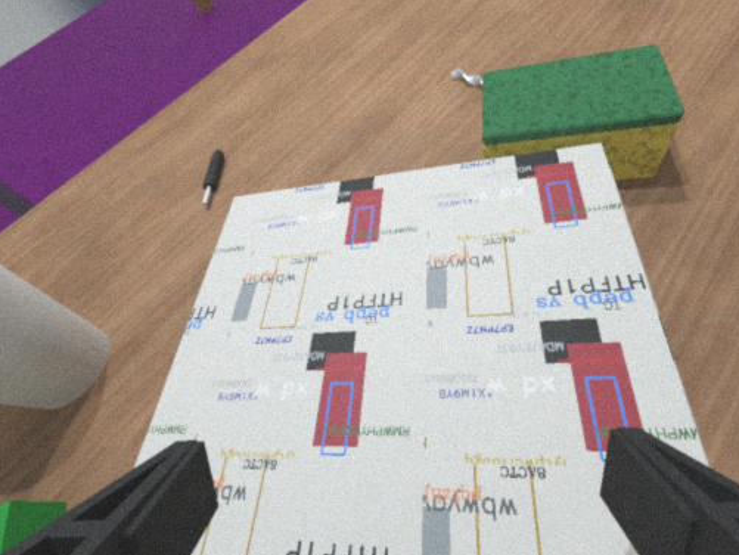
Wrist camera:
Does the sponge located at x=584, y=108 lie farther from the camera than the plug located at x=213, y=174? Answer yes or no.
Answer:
No.
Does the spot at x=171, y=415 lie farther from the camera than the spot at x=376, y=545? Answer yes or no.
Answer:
Yes.
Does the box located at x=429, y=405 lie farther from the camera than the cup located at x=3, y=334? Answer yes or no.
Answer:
No.
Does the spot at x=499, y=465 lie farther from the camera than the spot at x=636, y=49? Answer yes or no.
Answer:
No.
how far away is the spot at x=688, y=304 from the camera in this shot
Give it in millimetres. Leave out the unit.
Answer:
152
